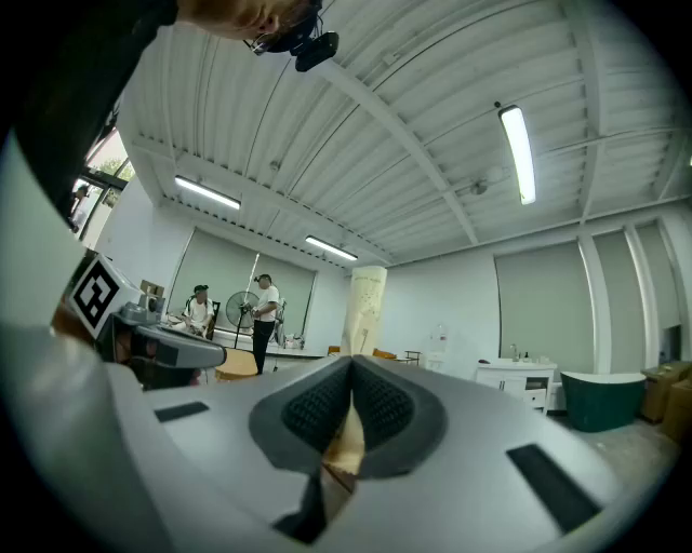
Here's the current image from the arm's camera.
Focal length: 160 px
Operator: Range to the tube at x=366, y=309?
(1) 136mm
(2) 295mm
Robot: 1
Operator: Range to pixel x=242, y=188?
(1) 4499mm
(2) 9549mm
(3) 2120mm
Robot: 3
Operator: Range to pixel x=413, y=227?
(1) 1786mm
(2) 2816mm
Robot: 2
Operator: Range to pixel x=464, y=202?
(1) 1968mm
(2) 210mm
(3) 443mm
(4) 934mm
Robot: 1
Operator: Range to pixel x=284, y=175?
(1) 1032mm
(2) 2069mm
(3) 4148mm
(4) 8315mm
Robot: 2
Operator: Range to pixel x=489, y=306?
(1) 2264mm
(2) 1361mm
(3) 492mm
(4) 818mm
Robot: 1
